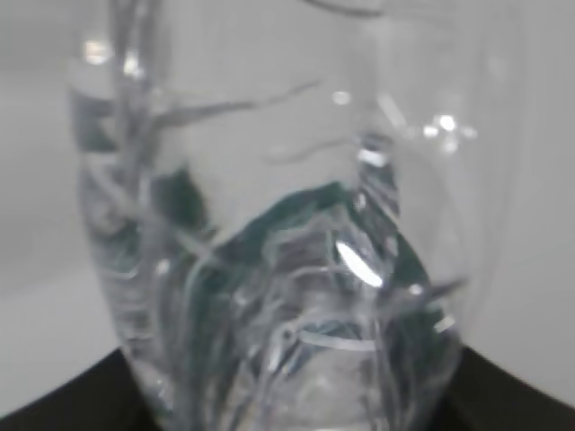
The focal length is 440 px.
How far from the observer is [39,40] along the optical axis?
0.758 feet

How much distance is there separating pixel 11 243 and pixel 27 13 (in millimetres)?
120

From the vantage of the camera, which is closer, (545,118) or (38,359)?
(38,359)

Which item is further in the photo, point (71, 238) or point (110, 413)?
point (71, 238)

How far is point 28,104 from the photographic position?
0.232 m

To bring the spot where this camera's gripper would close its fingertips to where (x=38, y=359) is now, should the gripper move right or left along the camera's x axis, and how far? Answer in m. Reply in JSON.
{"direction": "left", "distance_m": 0.148}

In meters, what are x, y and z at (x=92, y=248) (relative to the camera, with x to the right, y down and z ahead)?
(-0.124, 0.031, 0.278)

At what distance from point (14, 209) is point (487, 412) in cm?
24.7

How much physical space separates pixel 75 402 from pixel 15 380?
0.238 metres

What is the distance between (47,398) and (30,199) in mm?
206

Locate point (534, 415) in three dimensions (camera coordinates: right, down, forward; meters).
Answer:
(0.033, 0.030, 0.061)

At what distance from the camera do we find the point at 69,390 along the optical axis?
69 mm

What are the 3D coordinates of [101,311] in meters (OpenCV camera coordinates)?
(-0.125, 0.074, 0.294)

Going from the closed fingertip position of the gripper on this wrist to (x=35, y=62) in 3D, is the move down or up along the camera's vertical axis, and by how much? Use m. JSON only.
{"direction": "up", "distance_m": 0.097}

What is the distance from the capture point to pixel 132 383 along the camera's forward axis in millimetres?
71

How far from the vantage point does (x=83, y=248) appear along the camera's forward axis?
0.274 meters

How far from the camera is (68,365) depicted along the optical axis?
281 mm

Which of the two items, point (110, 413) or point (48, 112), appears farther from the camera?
point (48, 112)

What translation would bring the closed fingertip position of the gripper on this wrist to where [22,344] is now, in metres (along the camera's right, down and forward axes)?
(-0.151, 0.057, 0.132)

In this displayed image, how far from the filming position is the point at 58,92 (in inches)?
9.62

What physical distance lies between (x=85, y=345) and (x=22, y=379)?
4.0 centimetres

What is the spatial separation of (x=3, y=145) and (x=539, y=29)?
1.383ft

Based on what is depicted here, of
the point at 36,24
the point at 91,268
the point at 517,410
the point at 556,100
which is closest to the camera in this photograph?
the point at 517,410

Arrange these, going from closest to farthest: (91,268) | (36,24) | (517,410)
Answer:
1. (517,410)
2. (36,24)
3. (91,268)

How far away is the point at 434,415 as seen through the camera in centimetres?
6.9

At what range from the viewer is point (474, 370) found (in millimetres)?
75

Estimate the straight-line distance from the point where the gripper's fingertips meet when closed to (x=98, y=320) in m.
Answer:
0.220
